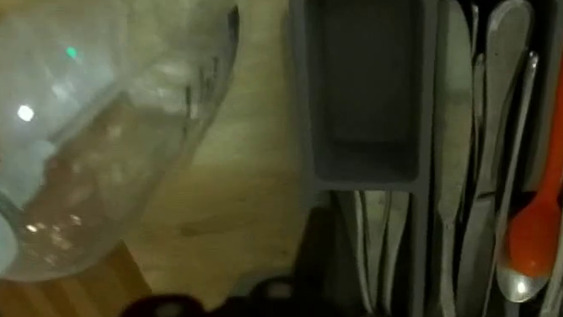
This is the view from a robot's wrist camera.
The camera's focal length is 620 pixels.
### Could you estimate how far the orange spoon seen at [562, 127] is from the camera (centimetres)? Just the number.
32.4

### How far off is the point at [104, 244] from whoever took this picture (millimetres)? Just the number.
217

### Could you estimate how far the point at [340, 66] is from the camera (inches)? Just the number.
14.2

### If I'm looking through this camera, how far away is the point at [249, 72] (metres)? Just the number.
0.375

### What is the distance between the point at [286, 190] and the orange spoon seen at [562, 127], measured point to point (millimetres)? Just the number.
180

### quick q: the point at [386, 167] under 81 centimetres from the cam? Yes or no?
yes

